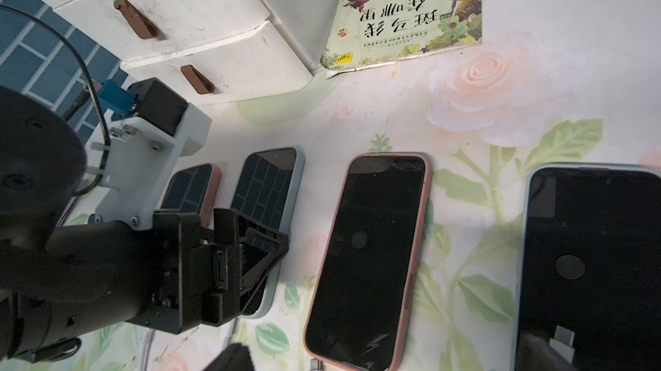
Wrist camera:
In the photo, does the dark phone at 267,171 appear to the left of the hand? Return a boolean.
true
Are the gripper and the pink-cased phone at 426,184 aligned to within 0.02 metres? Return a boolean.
false
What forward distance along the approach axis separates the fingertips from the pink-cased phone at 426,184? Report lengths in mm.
Looks like 148 millimetres.
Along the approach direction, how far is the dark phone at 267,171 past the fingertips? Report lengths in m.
I'd say 0.217 metres.
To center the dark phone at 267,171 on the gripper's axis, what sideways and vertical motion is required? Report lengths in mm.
In the gripper's own frame, pointing the fingers straight at the dark phone at 267,171 calls for a shift of 112 millimetres left and 47 millimetres down.
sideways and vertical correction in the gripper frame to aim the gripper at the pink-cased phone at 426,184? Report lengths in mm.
It's 36 millimetres right and 23 millimetres down in the gripper's frame.
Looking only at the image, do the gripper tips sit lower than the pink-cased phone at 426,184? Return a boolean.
True.
